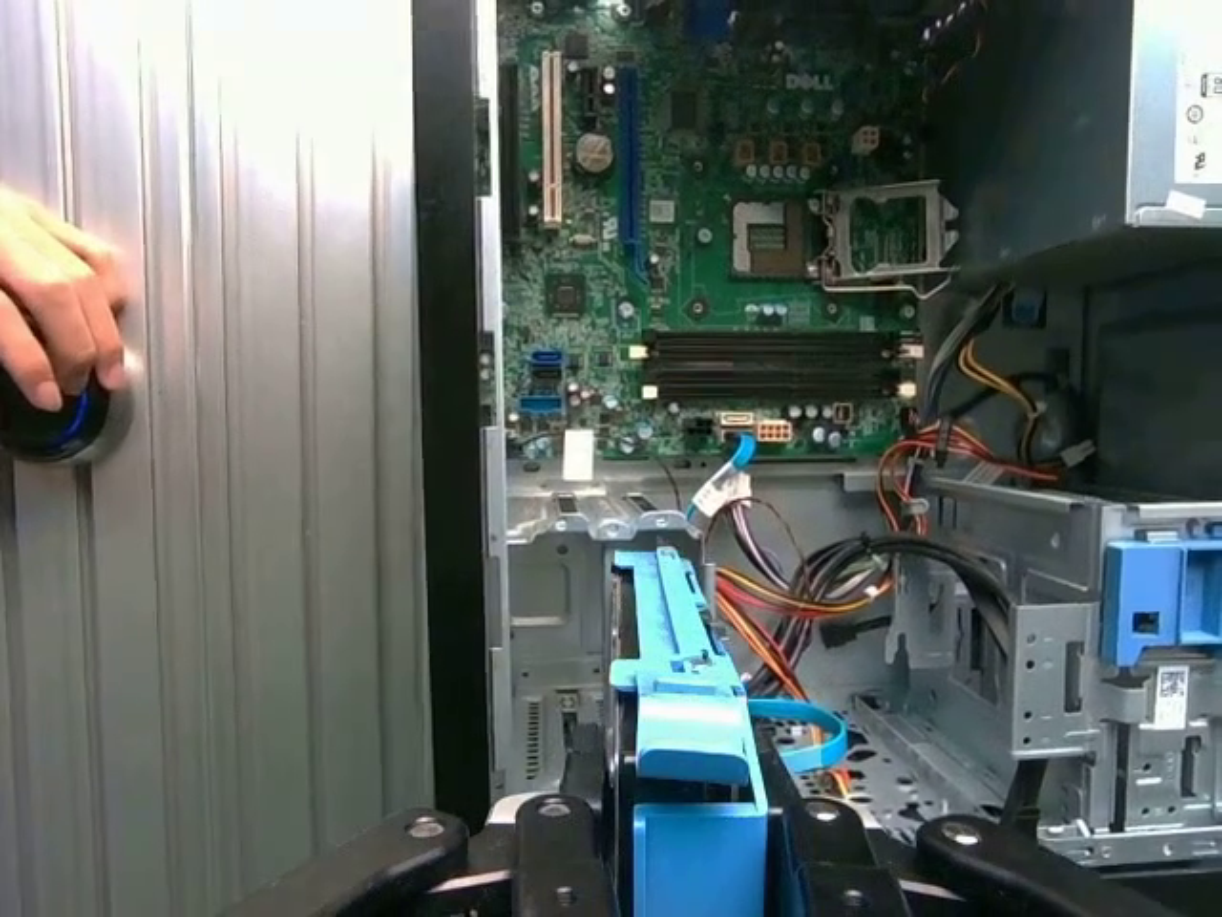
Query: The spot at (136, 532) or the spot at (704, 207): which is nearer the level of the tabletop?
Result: spot at (136, 532)
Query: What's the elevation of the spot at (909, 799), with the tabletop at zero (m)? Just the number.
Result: 0.118
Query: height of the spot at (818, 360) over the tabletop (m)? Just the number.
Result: 0.028
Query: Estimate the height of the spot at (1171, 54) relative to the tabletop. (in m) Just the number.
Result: 0.167
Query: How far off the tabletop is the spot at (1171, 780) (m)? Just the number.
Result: 0.167
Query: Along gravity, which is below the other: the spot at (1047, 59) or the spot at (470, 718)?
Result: spot at (1047, 59)
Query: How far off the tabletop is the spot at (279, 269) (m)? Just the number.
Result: 0.000
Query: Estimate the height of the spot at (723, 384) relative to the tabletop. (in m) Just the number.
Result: 0.027
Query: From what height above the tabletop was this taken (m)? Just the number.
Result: 0.431
